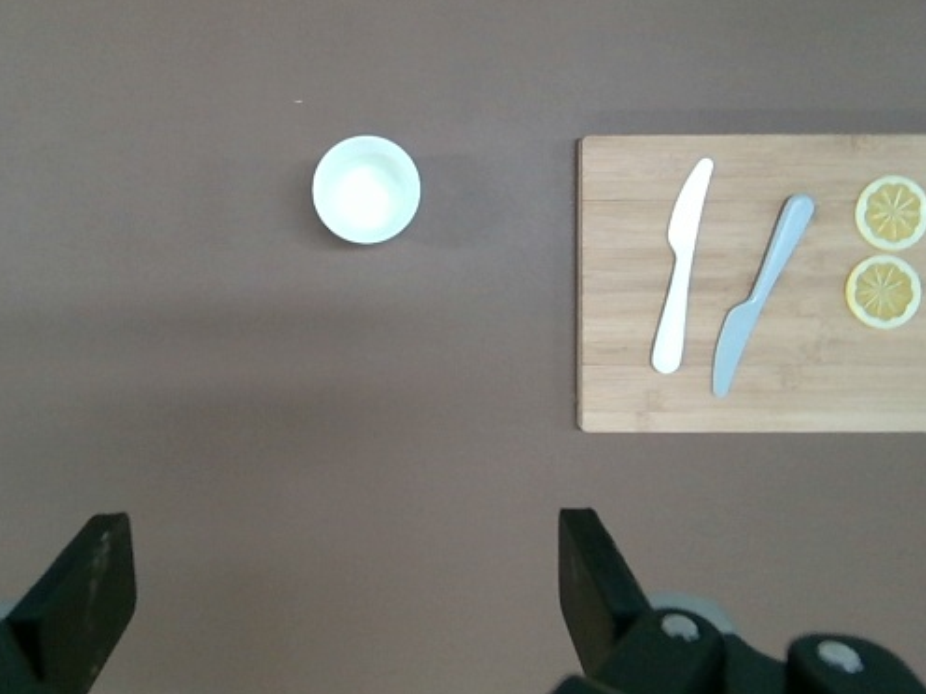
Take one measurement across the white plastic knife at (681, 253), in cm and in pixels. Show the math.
Physical span ≈ 16.9 cm
Endpoints: (662, 372), (696, 162)
Span in pixels = sqrt((696 - 662)^2 + (372 - 162)^2) = 213 px
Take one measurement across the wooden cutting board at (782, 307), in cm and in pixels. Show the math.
Physical span ≈ 23.4 cm
Endpoints: (782, 137), (782, 430)
Span in pixels = 430 - 137 = 293 px
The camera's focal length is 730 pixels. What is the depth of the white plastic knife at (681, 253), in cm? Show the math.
Distance from the camera = focal length * physical span / span in pixels = 730 * 16.9 / 213 = 57.9 cm
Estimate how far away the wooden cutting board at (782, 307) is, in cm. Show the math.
Distance from the camera = focal length * physical span / span in pixels = 730 * 23.4 / 293 = 58.3 cm
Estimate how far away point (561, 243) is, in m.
0.589
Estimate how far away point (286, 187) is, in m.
0.593
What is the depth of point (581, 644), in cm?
13.2
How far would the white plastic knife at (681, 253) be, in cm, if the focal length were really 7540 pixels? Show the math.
Distance from the camera = focal length * physical span / span in pixels = 7540 * 16.9 / 213 = 598.2 cm
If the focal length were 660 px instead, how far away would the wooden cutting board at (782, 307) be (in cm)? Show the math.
Distance from the camera = focal length * physical span / span in pixels = 660 * 23.4 / 293 = 52.7 cm
